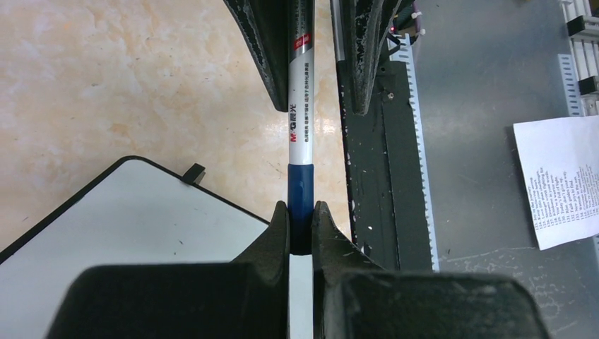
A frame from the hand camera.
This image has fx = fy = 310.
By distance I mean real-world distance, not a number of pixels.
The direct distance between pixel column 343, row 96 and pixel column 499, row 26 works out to 36 centimetres.
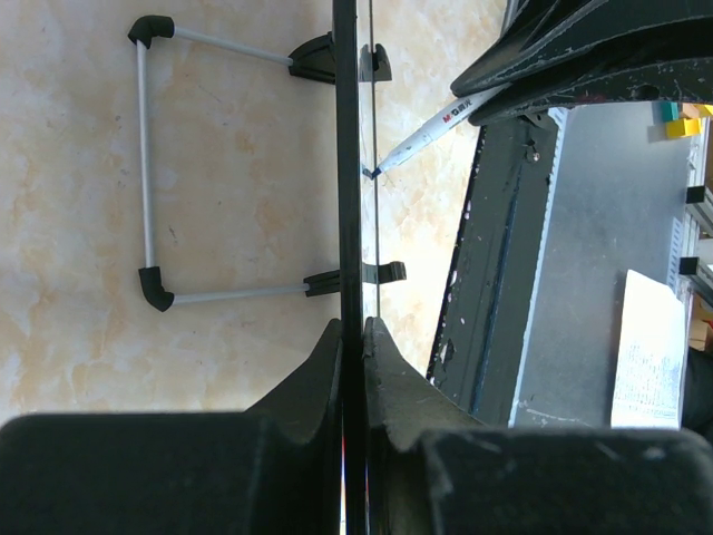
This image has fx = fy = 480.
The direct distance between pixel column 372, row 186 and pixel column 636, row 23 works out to 22 centimetres.
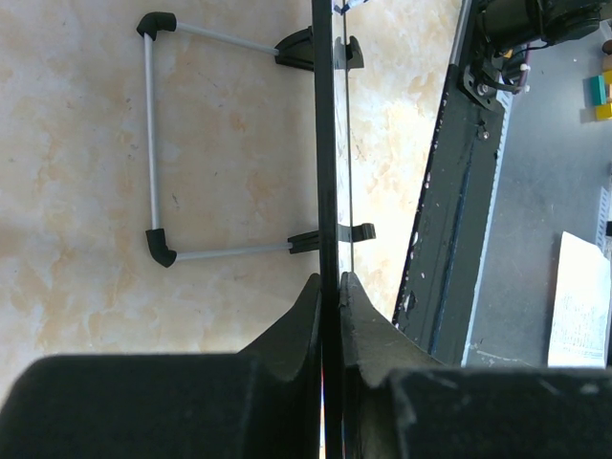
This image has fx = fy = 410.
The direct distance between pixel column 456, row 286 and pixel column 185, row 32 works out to 36 centimetres.
